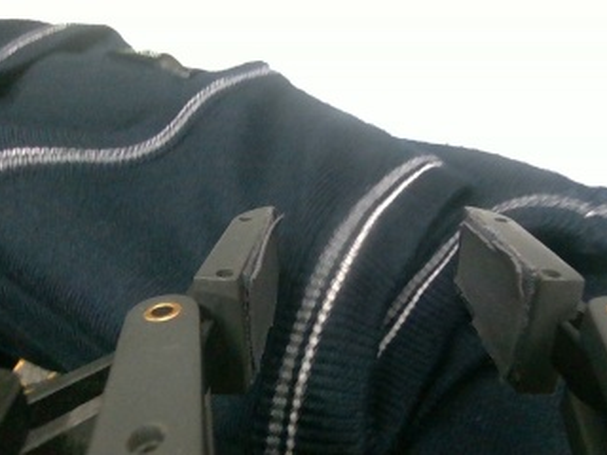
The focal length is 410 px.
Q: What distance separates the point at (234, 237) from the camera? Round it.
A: about 9 cm
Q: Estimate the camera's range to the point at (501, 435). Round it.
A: about 10 cm
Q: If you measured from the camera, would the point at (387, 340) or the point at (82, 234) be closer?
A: the point at (387, 340)
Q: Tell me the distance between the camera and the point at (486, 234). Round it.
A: about 9 cm
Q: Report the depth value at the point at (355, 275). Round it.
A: about 11 cm
